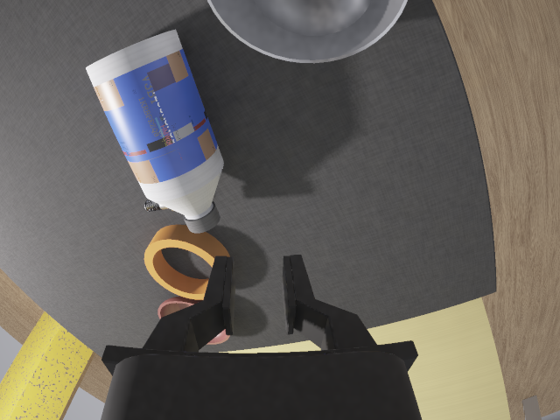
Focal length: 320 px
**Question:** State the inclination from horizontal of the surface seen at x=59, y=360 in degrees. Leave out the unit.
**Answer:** 90

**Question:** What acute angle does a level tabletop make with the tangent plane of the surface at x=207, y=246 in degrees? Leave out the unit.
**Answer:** 89

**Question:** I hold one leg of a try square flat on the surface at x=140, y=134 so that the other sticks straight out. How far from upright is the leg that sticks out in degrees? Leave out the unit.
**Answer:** 7

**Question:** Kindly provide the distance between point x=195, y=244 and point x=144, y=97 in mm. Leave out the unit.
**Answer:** 170

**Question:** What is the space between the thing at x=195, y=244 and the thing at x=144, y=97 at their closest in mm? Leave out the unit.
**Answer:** 38

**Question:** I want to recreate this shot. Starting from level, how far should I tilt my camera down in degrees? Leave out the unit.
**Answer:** 52

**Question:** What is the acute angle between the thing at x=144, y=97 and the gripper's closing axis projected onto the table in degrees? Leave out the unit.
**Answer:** 75

